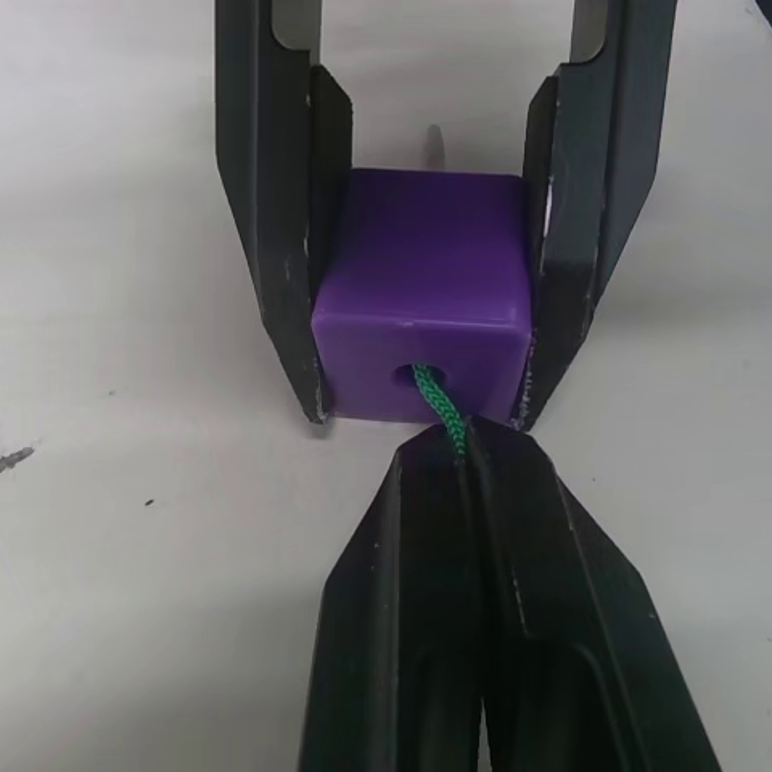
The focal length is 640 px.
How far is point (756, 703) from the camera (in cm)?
8.4
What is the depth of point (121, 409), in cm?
10.9
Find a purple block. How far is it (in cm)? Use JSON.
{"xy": [425, 282], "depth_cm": 8.8}
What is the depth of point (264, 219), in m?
0.086
